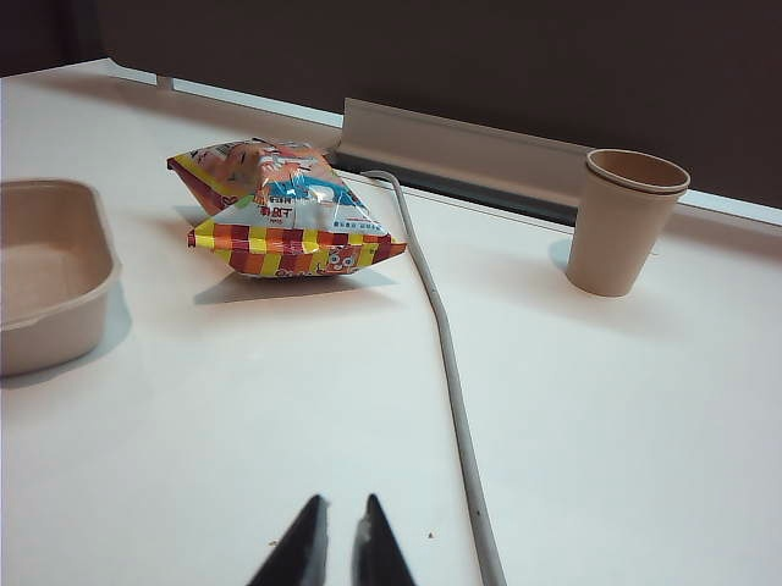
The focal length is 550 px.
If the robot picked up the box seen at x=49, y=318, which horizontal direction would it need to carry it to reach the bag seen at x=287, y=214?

right

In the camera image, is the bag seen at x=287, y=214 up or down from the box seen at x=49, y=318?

up

